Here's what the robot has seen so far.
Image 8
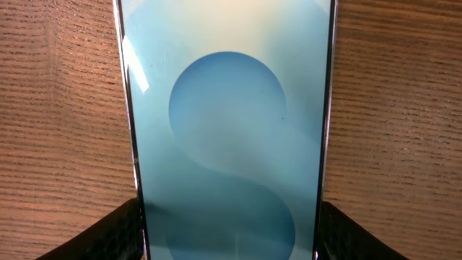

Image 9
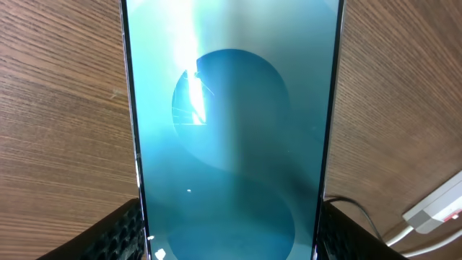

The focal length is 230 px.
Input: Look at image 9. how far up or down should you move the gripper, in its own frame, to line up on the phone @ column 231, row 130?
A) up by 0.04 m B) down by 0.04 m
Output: A
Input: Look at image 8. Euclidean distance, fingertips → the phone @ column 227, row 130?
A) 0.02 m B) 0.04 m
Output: B
